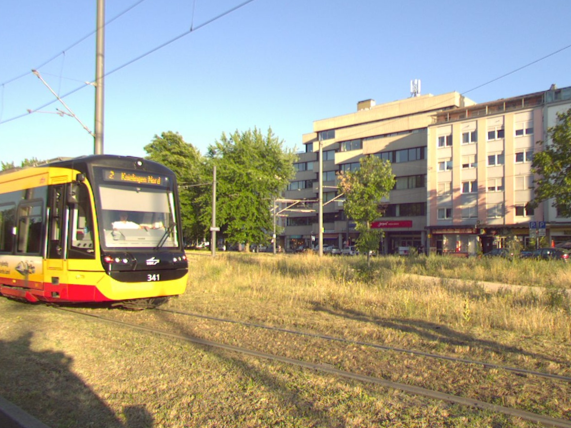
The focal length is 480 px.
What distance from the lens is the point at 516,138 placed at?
51.9 m

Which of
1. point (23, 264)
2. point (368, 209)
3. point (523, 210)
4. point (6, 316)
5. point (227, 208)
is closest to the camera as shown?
point (6, 316)

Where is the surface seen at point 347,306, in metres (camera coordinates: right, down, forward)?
(1.49, 2.13, 11.31)

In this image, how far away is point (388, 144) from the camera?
2802 inches

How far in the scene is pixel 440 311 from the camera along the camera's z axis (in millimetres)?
10331

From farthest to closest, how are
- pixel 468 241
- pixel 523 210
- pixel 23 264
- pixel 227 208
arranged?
1. pixel 227 208
2. pixel 468 241
3. pixel 523 210
4. pixel 23 264

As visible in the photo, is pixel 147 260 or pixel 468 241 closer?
pixel 147 260

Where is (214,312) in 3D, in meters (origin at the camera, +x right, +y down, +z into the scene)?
(-1.52, 2.12, 10.77)

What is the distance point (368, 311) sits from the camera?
1033cm

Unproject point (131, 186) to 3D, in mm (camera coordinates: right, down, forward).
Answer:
(-3440, -588, 11347)

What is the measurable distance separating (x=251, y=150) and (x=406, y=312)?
52676mm

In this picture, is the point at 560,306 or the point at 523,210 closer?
the point at 560,306

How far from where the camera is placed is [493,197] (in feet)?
176

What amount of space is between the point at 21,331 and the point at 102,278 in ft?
6.87

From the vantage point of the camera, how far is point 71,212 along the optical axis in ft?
39.4

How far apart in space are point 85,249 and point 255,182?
161 ft

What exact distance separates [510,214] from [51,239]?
166ft

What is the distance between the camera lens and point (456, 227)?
55.5 metres

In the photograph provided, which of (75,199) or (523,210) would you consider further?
(523,210)

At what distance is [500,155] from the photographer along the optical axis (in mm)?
53225

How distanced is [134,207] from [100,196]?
79 cm

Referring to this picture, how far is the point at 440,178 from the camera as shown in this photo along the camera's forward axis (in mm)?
58703

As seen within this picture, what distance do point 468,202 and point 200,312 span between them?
50.6 meters
